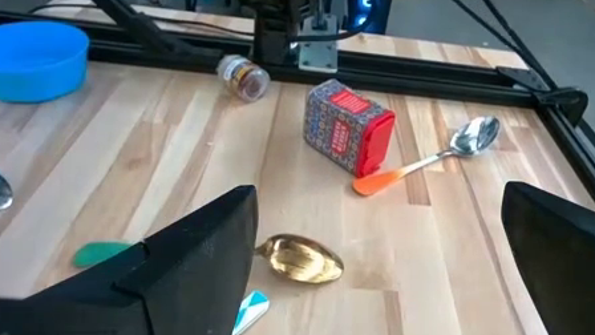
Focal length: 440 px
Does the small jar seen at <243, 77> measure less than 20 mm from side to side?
no
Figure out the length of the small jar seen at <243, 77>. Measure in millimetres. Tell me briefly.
64 mm end to end.
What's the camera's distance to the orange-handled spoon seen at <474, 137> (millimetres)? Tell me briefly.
Looks like 484 mm.
